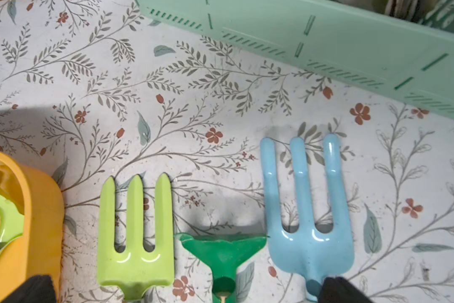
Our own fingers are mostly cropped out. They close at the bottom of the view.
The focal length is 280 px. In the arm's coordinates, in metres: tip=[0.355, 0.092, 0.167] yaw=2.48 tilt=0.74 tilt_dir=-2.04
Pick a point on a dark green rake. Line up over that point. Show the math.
Dark green rake: pixel (222, 253)
Going straight down, the gripper lands at: (222, 243)
Offset right in the picture ≈ -0.001 m
Offset up in the picture ≈ -0.008 m
Picture right, in the arm's axes = (cos(yaw), sin(yaw)) = (cos(2.48), sin(2.48)) = (-0.789, 0.614)
Picture up, in the arm's axes = (-sin(yaw), cos(yaw)) = (-0.614, -0.789)
Move = offset right × picture right + offset up × picture up = -0.001 × (-0.789, 0.614) + (-0.008) × (-0.614, -0.789) = (0.006, 0.006) m
Target = tip + move = (0.355, 0.092) + (0.006, 0.006) = (0.361, 0.098) m
Length of the move = √(0.006² + 0.006²) = 0.008 m
Already lined up (within 0.02 m)? 0.008 < 0.02, so yes
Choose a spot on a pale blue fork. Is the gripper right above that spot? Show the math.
Pale blue fork: pixel (308, 245)
Going straight down, the gripper lands at: (222, 243)
Offset right in the picture ≈ 0.069 m
Offset up in the picture ≈ -0.001 m
Picture right, in the arm's axes = (cos(yaw), sin(yaw)) = (cos(2.48), sin(2.48)) = (-0.789, 0.614)
Picture up, in the arm's axes = (-sin(yaw), cos(yaw)) = (-0.614, -0.789)
Move = offset right × picture right + offset up × picture up = 0.069 × (-0.789, 0.614) + (-0.001) × (-0.614, -0.789) = (-0.054, 0.043) m
Target = tip + move = (0.355, 0.092) + (-0.054, 0.043) = (0.301, 0.135) m
Length of the move = √((-0.054)² + 0.043²) = 0.069 m
Lined up (within 0.02 m)? 0.069 ≥ 0.02, so no
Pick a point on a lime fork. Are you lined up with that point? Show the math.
Lime fork: pixel (134, 253)
Going straight down, the gripper lands at: (222, 243)
Offset right in the picture ≈ -0.079 m
Offset up in the picture ≈ -0.011 m
Picture right, in the arm's axes = (cos(yaw), sin(yaw)) = (cos(2.48), sin(2.48)) = (-0.789, 0.614)
Picture up, in the arm's axes = (-sin(yaw), cos(yaw)) = (-0.614, -0.789)
Move = offset right × picture right + offset up × picture up = -0.079 × (-0.789, 0.614) + (-0.011) × (-0.614, -0.789) = (0.069, -0.040) m
Target = tip + move = (0.355, 0.092) + (0.069, -0.040) = (0.424, 0.052) m
Length of the move = √(0.069² + (-0.040)²) = 0.080 m
Lined up (within 0.02 m)? 0.080 ≥ 0.02, so no
